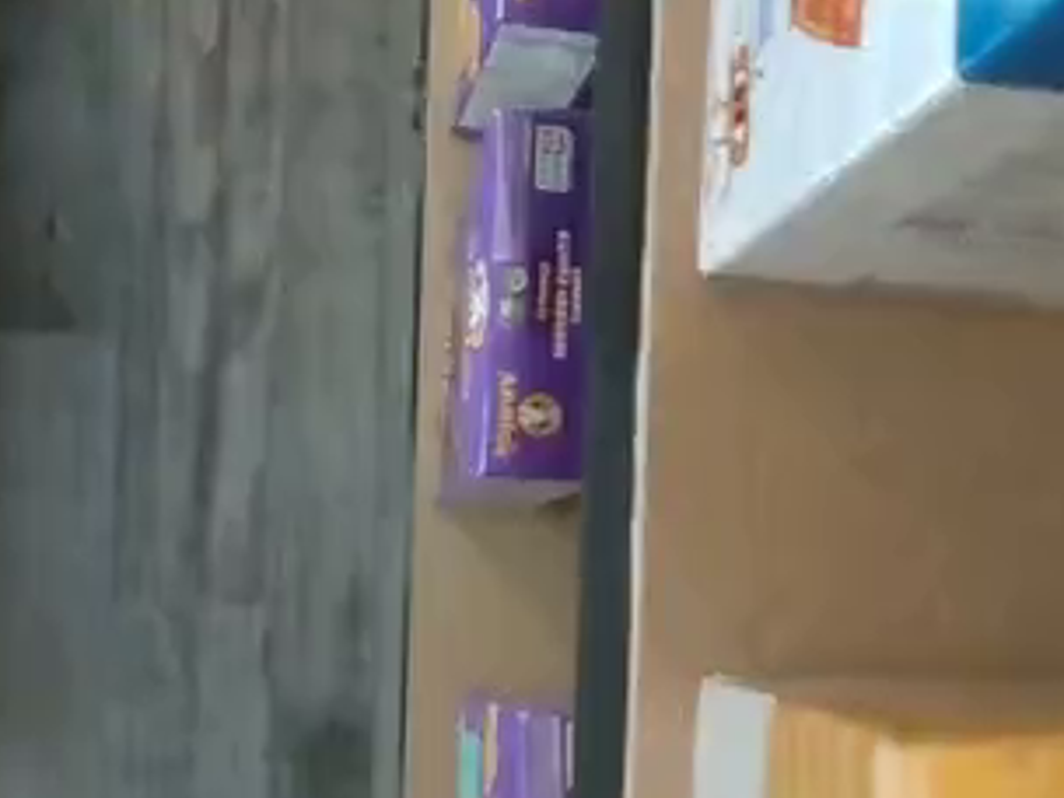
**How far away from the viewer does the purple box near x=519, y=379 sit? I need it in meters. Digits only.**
0.78

